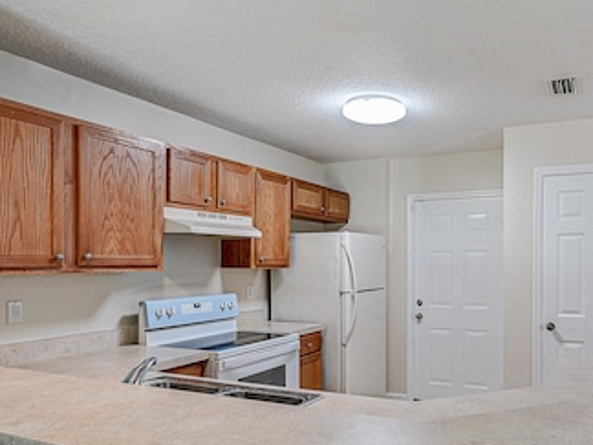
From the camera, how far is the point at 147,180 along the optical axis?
10.2ft

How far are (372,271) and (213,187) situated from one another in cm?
167

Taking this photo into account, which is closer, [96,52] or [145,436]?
[145,436]

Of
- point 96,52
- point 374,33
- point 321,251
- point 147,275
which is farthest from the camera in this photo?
point 321,251

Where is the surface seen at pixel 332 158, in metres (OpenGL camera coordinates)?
(0.37, 0.59, -5.00)

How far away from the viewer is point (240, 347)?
10.6ft

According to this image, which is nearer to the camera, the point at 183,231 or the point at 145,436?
the point at 145,436

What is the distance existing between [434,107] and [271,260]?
172cm

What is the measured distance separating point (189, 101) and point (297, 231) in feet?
6.55

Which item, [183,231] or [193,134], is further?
[193,134]

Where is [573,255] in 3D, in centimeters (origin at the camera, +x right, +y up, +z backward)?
(198, -23, -338)

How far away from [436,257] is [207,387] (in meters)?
3.33

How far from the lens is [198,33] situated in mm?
2533

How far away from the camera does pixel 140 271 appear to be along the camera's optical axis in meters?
3.30

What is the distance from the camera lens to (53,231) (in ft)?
8.67

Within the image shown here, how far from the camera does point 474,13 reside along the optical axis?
2098mm

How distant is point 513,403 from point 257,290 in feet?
10.8

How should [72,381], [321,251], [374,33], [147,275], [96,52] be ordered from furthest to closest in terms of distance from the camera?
[321,251]
[147,275]
[96,52]
[374,33]
[72,381]

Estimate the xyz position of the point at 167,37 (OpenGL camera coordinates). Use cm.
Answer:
(-54, 82, -260)

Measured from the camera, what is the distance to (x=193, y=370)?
2.86 metres

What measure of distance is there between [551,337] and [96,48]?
10.7 feet

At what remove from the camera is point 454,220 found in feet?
15.0

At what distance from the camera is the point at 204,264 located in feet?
12.9
